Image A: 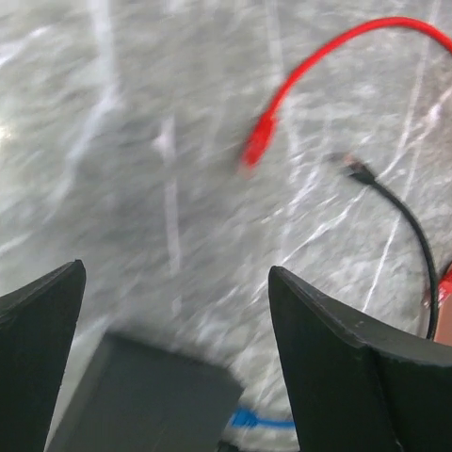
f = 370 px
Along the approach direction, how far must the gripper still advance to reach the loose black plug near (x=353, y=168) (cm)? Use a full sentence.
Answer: Measured along the approach axis, the fingertips are short of the loose black plug near (x=353, y=168) by 13.3cm.
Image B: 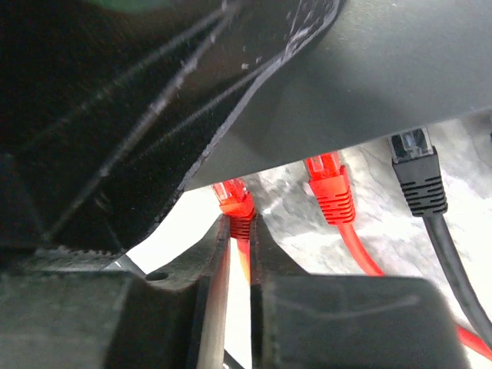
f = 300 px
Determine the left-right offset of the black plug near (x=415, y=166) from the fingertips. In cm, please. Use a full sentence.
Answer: Seen from the wrist camera, the black plug near (x=415, y=166) is offset from the fingertips by 6.2cm to the right.
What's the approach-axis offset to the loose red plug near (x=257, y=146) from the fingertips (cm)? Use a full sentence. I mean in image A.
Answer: Along the tool axis, the loose red plug near (x=257, y=146) sits beyond the tool tip by 10.9cm.
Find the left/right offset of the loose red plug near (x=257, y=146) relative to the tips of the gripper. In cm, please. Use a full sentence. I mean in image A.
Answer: Seen from the wrist camera, the loose red plug near (x=257, y=146) is offset from the fingertips by 4.8cm to the right.
